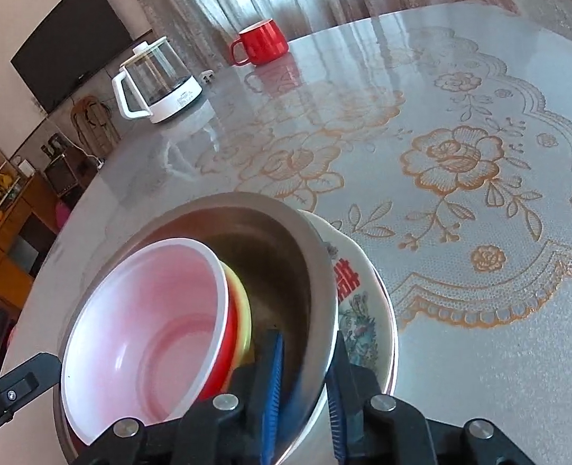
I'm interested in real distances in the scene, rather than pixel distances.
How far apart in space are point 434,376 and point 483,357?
0.089 ft

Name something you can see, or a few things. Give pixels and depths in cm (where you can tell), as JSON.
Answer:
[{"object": "floral plate", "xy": [362, 307], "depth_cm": 13.9}, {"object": "steel bowl", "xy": [268, 254], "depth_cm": 15.6}, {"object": "pink bowl", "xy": [140, 334], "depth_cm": 17.2}, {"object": "glass kettle", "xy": [156, 90]}, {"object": "red mug", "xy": [259, 40], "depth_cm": 58.4}, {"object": "yellow bowl", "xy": [241, 301], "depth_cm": 13.0}]

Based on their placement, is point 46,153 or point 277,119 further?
point 46,153

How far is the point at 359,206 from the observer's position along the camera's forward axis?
0.237 metres

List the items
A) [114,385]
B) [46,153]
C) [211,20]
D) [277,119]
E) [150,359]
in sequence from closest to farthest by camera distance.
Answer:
[114,385]
[150,359]
[277,119]
[211,20]
[46,153]

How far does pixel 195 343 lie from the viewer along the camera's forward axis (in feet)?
0.553

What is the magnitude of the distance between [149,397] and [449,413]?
0.508 feet

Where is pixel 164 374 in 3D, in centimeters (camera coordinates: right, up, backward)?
(-6.9, -7.8, -16.1)

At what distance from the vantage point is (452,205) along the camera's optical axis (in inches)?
7.91

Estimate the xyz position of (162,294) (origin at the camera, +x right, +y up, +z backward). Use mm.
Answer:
(-71, -34, -174)

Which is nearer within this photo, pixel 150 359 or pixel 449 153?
pixel 150 359

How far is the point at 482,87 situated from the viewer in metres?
0.279

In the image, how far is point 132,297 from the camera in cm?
17.1

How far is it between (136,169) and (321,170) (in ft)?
1.231

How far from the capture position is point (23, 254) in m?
2.240

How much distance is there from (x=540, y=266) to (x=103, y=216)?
0.532 m

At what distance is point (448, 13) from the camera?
19.65 inches

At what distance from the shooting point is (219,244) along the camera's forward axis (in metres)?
0.174
